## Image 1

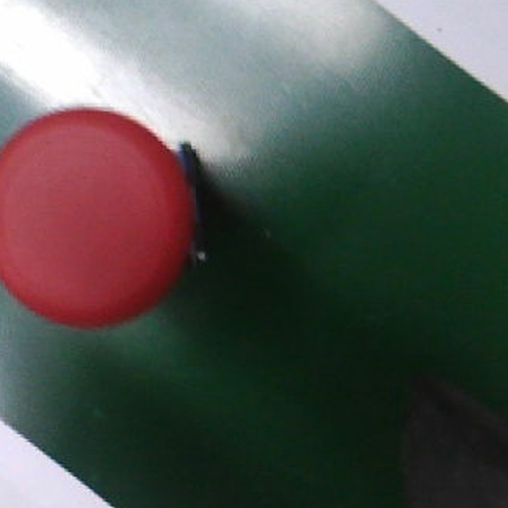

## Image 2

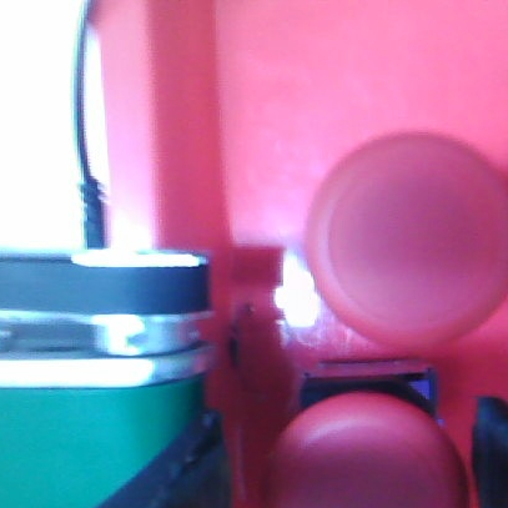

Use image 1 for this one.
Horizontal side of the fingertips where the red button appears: left
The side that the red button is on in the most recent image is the right.
